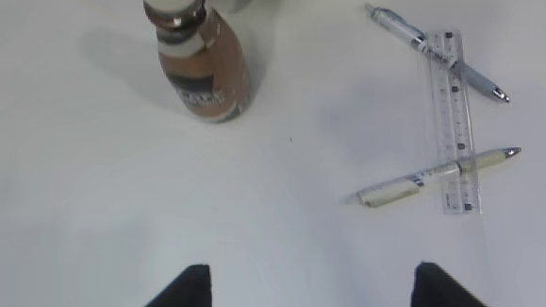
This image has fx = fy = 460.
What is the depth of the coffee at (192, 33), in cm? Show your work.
True size ~ 4.5 cm
Opposite edges: (158, 48), (225, 21)
Size in pixels = sqrt((225 - 158)**2 + (48 - 21)**2) = 72 px
Distance = focal length * true size / size in pixels = 460 * 4.5 / 72 = 28.8 cm
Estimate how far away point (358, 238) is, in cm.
36.9
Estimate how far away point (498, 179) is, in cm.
37.9
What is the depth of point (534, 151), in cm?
38.4
